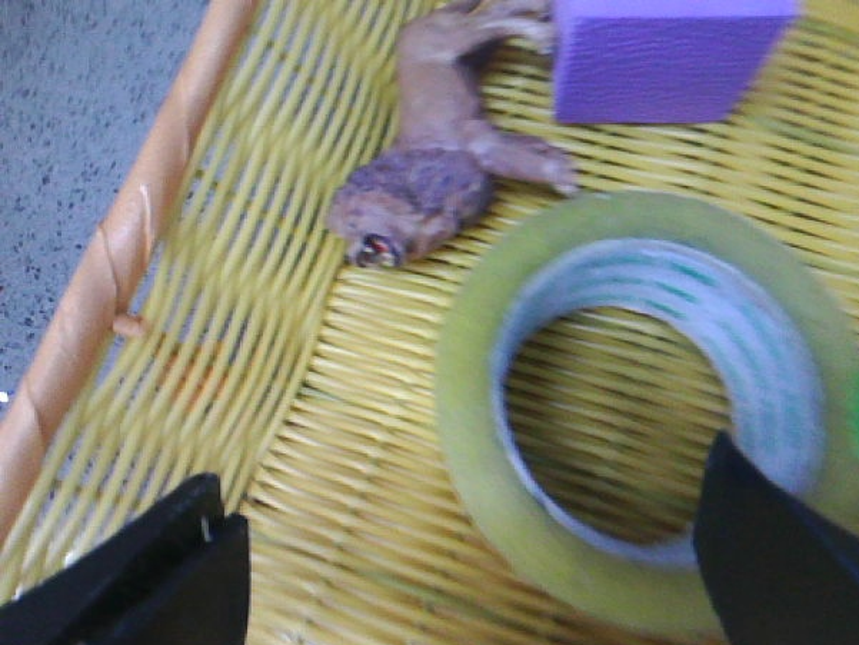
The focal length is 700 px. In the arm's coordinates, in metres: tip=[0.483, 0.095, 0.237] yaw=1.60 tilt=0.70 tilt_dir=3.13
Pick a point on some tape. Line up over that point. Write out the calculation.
Tape: at (672, 258)
Going straight down, the gripper lands at: (460, 546)
Gap right in the image ≈ 0.059 m
Gap up in the image ≈ 0.072 m
Image right, in the arm's axes = (cos(yaw), sin(yaw)) = (cos(1.60), sin(1.60)) = (-0.029, 1.000)
Image up, in the arm's axes = (-sin(yaw), cos(yaw)) = (-1.000, -0.029)
Move = gap right × image right + gap up × image up = 0.059 × (-0.029, 1.000) + 0.072 × (-1.000, -0.029) = (-0.074, 0.057) m
Target = tip + move = (0.483, 0.095) + (-0.074, 0.057) = (0.409, 0.152) m
Length of the move = √((-0.074)² + 0.057²) = 0.093 m
Lined up already (within 0.02 m)? 0.093 ≥ 0.02, so no
